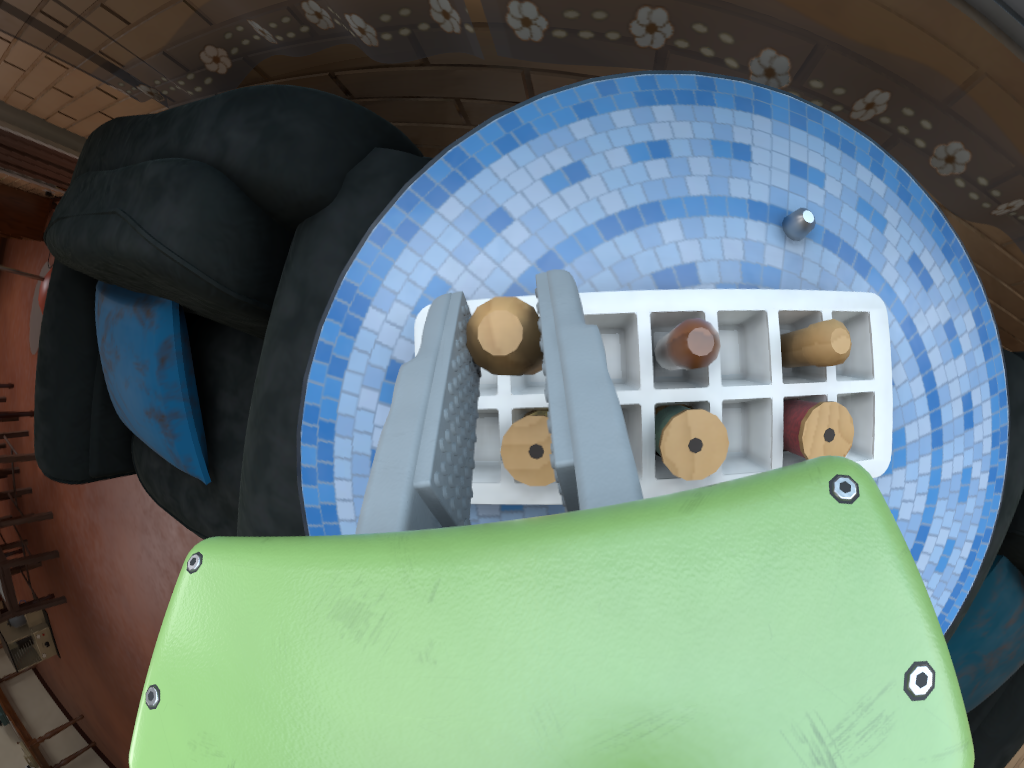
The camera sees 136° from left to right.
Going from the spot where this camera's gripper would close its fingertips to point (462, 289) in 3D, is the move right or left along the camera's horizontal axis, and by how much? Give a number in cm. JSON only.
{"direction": "left", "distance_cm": 2.8}

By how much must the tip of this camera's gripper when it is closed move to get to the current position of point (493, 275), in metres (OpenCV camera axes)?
(-0.009, -0.032, 0.104)

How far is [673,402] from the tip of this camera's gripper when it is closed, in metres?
0.113

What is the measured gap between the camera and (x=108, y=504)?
125.6 centimetres

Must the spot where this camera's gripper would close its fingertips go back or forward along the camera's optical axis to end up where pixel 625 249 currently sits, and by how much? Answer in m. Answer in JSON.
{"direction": "forward", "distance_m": 0.092}

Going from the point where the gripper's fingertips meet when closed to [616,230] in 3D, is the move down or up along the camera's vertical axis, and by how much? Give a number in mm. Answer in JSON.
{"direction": "up", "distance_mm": 57}

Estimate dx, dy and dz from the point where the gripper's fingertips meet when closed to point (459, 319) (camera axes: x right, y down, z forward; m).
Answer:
(-0.013, 0.014, -0.027)

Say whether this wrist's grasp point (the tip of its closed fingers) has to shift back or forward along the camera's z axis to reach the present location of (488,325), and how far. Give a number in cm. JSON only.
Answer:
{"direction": "back", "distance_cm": 3.2}

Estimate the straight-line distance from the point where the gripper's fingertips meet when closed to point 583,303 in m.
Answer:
0.075

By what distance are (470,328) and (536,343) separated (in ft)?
0.060

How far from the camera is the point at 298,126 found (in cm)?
31.8

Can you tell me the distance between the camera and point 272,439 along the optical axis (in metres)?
0.360

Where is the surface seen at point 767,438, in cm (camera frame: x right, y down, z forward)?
(13.3, 2.8, 19.7)

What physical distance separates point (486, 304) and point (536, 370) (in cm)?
4.5

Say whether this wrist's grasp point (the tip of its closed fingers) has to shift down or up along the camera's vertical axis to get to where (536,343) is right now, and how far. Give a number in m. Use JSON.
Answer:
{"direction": "down", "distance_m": 0.021}

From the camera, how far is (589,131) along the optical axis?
238 mm

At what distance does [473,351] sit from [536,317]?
19 millimetres

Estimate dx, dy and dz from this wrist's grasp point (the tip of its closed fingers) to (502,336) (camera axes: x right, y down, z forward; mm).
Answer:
(-1, 20, -33)

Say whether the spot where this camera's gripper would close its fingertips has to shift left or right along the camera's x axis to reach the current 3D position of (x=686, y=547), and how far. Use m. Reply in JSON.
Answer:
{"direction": "right", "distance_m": 0.020}

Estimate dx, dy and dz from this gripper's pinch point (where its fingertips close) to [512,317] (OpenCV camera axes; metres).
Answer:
(0.002, 0.015, -0.033)
